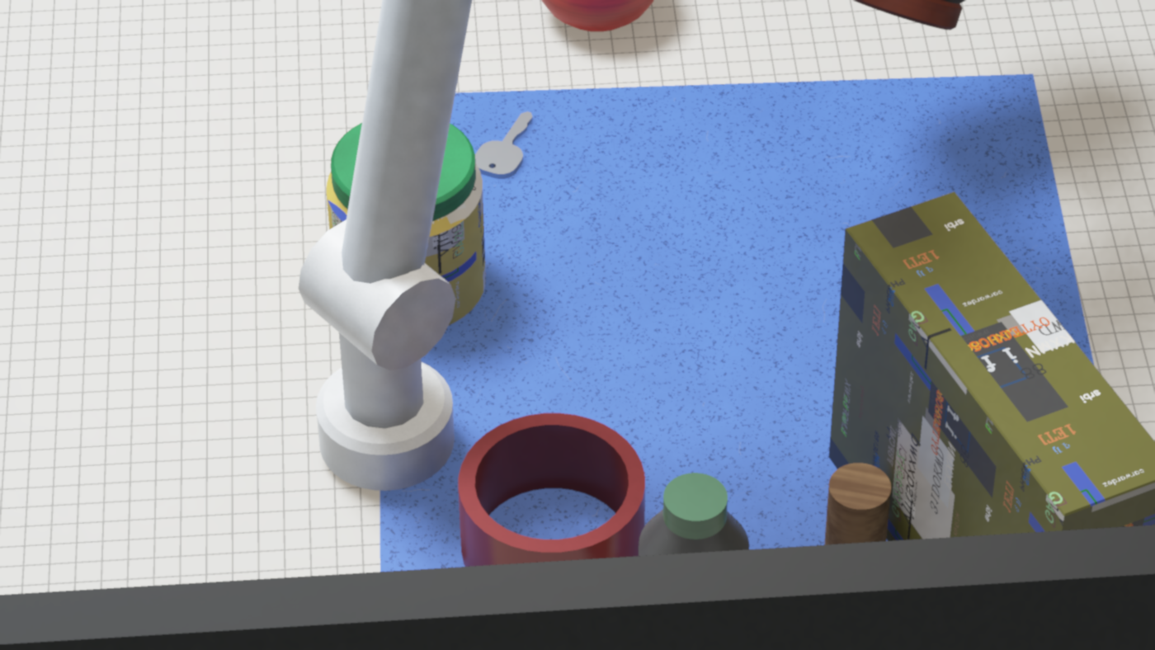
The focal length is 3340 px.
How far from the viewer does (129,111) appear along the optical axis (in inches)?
75.24

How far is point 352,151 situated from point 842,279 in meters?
0.283

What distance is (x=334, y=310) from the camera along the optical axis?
163.4cm

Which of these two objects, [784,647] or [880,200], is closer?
[784,647]

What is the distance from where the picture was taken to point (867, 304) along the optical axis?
160.7 cm

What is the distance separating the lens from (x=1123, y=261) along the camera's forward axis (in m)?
1.821

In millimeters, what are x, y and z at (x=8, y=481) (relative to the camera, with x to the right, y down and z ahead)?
(-292, 80, 1713)

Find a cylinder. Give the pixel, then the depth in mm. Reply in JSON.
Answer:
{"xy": [857, 505], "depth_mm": 1634}

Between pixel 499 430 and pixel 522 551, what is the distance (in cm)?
7.9

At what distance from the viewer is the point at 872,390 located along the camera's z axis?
5.365 ft

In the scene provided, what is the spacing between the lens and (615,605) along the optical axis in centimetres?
103.8

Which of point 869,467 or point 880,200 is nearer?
point 869,467

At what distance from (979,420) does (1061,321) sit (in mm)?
277

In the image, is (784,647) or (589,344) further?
(589,344)

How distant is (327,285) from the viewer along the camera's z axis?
64.31 inches

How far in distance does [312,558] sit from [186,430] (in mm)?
113

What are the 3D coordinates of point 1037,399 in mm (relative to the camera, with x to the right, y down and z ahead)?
(210, 34, 1522)

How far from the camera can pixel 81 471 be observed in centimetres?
171.7
